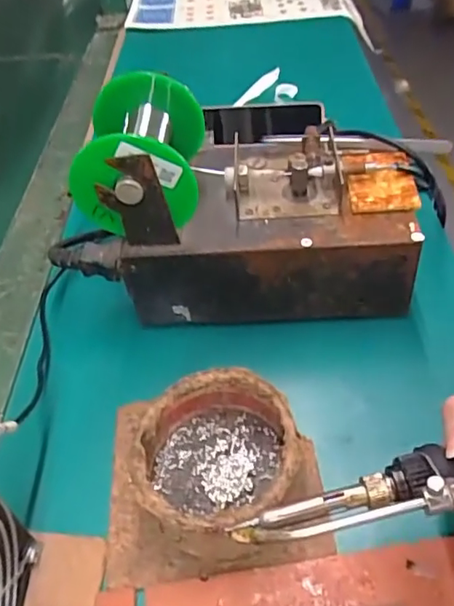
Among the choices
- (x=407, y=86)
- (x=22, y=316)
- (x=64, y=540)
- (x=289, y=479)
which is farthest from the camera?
(x=407, y=86)

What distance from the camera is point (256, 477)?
0.947 ft

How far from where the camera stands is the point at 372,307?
0.346m

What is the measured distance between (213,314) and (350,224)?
10.6 centimetres

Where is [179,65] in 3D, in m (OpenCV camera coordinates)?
(-0.072, -0.360, 0.794)

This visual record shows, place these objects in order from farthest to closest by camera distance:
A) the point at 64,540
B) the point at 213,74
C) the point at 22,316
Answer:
1. the point at 213,74
2. the point at 22,316
3. the point at 64,540

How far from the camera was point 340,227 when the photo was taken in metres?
0.317

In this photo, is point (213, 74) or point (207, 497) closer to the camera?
point (207, 497)

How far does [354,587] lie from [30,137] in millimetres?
797

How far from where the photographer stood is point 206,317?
35.8 centimetres

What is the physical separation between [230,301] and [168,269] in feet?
0.156

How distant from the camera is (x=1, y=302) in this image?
0.396m

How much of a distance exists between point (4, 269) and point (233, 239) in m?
0.202

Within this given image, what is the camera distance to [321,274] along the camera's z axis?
1.063ft

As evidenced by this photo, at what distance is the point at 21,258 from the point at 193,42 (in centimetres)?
48.0

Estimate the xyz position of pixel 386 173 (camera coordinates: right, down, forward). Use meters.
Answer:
(0.102, -0.082, 0.334)

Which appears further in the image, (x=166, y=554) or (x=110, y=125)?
(x=110, y=125)

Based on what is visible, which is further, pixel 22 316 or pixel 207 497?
pixel 22 316

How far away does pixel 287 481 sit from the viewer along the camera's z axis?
9.65 inches

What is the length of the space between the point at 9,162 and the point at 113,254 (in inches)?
25.15

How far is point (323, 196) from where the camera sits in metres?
0.332

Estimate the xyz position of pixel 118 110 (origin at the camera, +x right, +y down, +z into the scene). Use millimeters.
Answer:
(-67, -120, 330)

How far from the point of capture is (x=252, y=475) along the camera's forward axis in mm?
289
